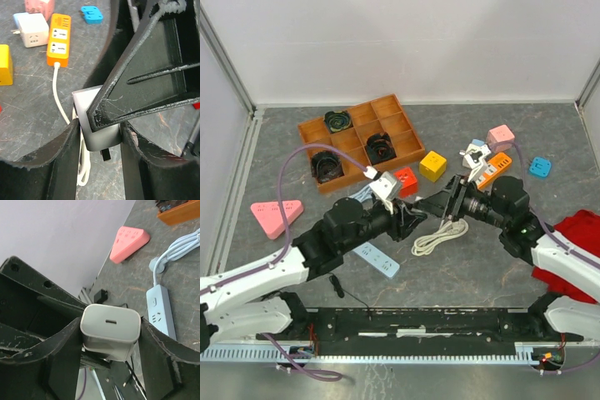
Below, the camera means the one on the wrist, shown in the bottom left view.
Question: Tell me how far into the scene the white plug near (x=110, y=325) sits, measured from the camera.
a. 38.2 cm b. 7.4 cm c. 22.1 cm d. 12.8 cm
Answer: d.

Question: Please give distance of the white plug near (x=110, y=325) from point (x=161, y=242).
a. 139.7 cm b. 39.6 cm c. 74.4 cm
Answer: b.

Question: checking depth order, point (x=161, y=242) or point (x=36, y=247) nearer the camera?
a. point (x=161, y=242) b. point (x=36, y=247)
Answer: a.

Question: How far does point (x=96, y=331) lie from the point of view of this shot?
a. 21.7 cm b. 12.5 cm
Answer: b.

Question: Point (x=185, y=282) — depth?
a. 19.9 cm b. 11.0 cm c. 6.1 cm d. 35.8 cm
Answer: d.

